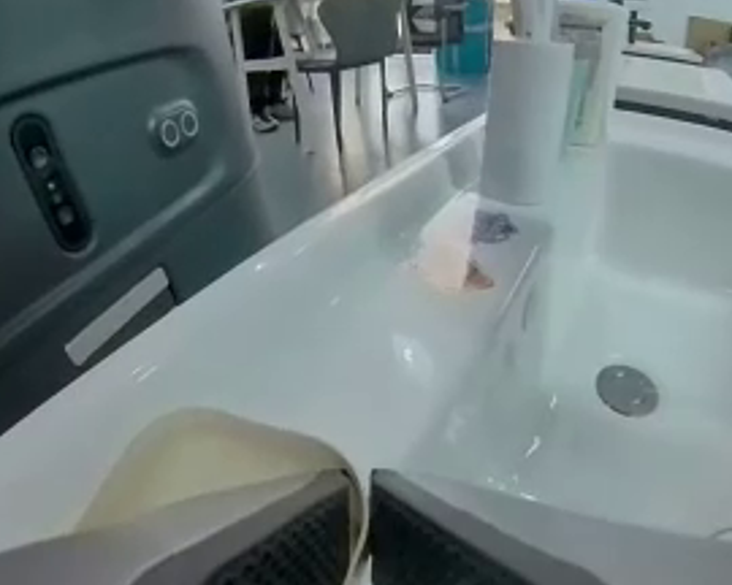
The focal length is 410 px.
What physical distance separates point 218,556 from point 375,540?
0.160 feet

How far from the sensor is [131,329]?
27.4 cm

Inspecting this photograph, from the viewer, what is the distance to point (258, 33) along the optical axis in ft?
6.049

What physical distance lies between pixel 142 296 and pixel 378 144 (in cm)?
203.2

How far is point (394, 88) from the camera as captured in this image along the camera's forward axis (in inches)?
122.18

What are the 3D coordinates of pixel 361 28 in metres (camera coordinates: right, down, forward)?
(-0.011, -1.114, 1.528)

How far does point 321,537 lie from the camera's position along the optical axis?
90mm

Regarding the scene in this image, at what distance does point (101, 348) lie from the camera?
0.825 ft

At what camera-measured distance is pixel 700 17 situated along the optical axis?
2.504 m

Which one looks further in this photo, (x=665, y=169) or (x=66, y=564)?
(x=665, y=169)

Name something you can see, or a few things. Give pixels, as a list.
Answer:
- sponge (193, 467)

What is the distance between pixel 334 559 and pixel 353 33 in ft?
6.000

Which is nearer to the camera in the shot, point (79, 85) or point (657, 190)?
point (79, 85)

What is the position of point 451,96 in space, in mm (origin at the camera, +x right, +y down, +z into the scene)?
(693, -1568, 3029)

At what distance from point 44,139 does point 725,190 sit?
58.3cm

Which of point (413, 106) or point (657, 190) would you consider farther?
point (413, 106)

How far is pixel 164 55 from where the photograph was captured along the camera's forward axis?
0.860ft

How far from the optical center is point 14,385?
0.196m
